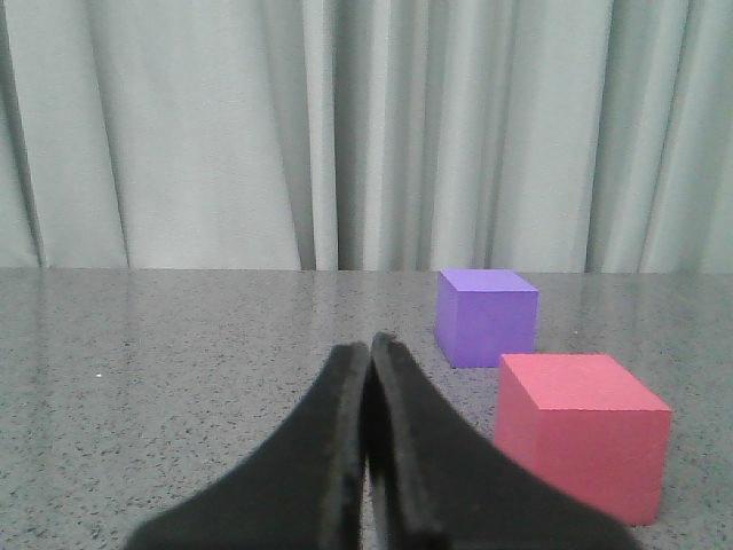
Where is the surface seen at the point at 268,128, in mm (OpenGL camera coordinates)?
(-111, 136, -634)

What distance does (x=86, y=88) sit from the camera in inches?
23.85

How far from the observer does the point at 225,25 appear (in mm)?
607

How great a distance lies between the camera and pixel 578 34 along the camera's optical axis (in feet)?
2.078

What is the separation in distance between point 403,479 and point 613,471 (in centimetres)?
22.1

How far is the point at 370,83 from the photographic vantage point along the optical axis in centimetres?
63.9

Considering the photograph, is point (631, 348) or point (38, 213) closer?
point (631, 348)

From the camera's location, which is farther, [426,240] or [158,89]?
[426,240]

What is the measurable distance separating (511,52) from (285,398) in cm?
49.5

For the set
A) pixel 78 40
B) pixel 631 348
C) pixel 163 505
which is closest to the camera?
pixel 163 505

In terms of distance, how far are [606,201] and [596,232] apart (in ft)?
0.135

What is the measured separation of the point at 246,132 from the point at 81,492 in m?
0.440

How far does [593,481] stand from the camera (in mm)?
252

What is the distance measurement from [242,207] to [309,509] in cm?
61.6

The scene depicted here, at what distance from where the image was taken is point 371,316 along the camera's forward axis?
1.713 feet

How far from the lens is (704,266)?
743 mm

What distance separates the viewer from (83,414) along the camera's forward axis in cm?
34.2

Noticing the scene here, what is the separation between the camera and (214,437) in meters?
0.320

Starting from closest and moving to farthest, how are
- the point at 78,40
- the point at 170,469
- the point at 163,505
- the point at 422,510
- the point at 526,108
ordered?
1. the point at 422,510
2. the point at 163,505
3. the point at 170,469
4. the point at 78,40
5. the point at 526,108

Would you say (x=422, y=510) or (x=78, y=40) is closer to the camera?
(x=422, y=510)

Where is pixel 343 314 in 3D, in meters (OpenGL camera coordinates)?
(-0.023, -0.061, -0.524)

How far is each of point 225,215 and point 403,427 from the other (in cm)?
60.3

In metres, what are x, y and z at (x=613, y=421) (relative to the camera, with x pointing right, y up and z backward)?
(0.107, -0.074, -0.246)
